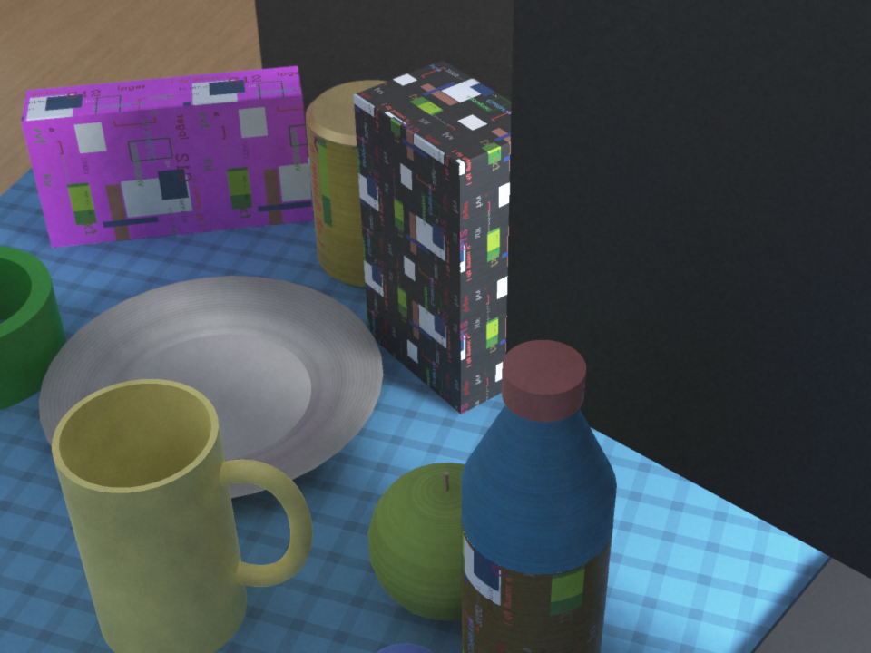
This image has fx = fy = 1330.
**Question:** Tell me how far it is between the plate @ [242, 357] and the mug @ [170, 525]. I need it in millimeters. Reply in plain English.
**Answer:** Somewhere around 228 millimeters.

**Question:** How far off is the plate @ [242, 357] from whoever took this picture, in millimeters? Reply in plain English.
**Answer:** It's roughly 771 millimeters from the lens.

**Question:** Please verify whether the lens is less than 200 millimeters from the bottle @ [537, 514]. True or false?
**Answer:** False.

